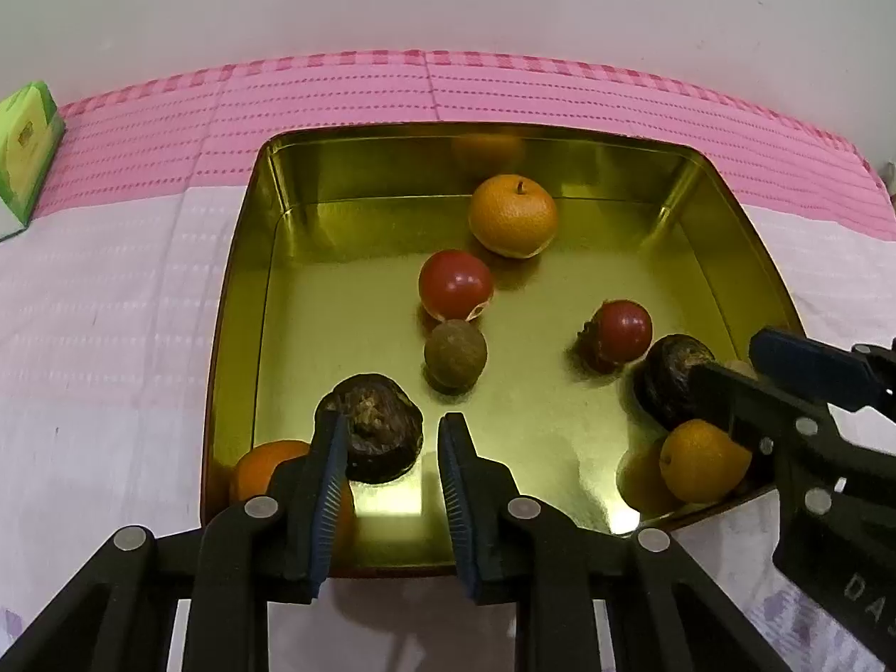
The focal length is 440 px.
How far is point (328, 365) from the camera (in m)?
0.179
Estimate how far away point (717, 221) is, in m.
0.182
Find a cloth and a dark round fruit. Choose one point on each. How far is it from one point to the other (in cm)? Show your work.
Cloth: at (25, 402), depth ≈ 16.8 cm
Dark round fruit: at (385, 446), depth ≈ 13.9 cm
Offset across the image ≈ 18.8 cm
Depth offset = 16.8 - 13.9 = 2.9 cm
Distance = √(offset across the image² + depth offset²) = √(18.8² + 2.9²) = 19.0 cm
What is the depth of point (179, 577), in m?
0.063
